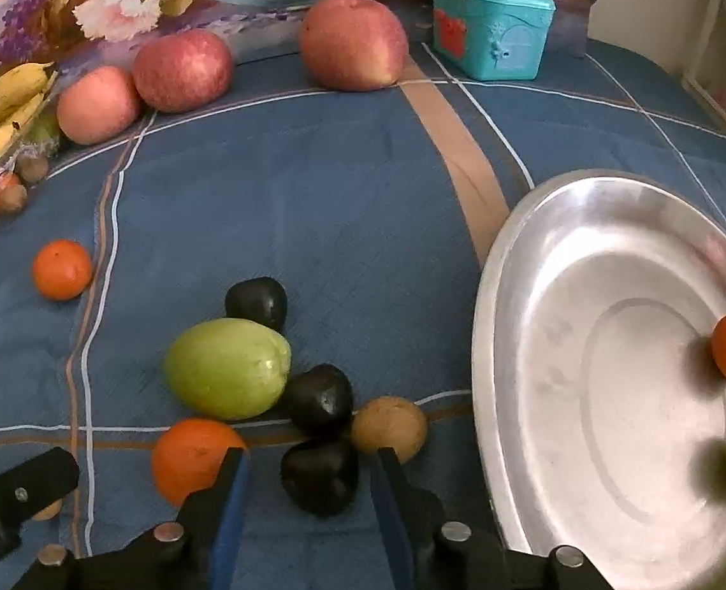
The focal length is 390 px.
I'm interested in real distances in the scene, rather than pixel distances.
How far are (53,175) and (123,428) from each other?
248 millimetres

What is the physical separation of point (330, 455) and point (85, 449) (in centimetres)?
12.0

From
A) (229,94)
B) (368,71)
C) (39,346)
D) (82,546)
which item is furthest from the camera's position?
(229,94)

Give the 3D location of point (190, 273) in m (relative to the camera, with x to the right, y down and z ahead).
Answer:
(-0.085, -0.013, 0.183)

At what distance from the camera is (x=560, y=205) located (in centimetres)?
16.7

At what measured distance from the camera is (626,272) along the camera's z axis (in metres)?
0.179

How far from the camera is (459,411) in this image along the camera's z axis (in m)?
0.146

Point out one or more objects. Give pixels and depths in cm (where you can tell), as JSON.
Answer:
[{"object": "brown kiwi", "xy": [388, 428], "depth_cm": 12.6}, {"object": "steel plate", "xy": [551, 302], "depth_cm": 16.9}, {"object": "teal box", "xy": [490, 32]}, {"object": "large green fruit", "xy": [227, 376], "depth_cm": 12.6}]

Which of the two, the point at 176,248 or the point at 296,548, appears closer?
the point at 296,548

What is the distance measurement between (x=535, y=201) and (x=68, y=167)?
13.11 inches

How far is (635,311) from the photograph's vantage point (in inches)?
6.71

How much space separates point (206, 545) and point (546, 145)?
26.5cm

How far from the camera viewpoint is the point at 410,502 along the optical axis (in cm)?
8.4

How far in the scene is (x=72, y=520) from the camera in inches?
4.70

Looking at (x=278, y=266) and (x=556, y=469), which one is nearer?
(x=556, y=469)

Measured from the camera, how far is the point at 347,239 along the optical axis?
18.6 centimetres

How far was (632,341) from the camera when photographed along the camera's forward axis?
0.163 metres

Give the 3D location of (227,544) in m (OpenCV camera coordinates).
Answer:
(-0.029, 0.054, 0.069)
